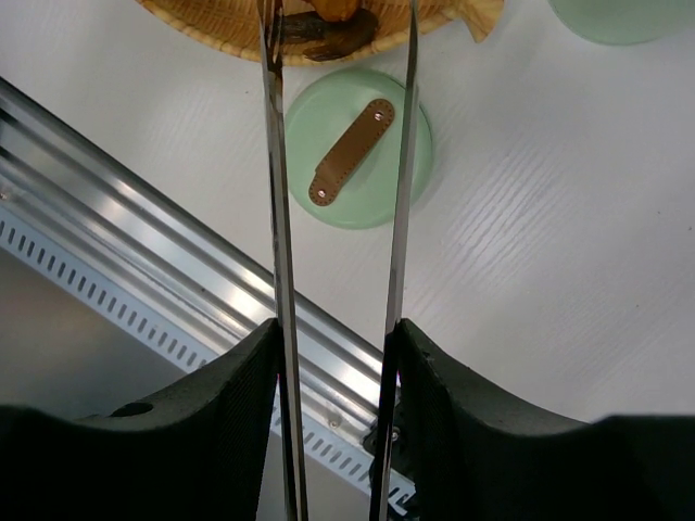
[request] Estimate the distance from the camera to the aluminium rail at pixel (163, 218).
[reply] 0.350 meters
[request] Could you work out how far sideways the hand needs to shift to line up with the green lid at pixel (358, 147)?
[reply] right 0.012 meters
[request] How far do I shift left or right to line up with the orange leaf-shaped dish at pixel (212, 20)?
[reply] left 0.083 meters
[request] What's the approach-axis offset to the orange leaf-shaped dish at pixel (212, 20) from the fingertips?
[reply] 0.216 meters
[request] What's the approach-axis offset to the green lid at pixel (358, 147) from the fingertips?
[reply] 0.150 meters
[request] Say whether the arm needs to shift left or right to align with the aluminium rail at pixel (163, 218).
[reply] left
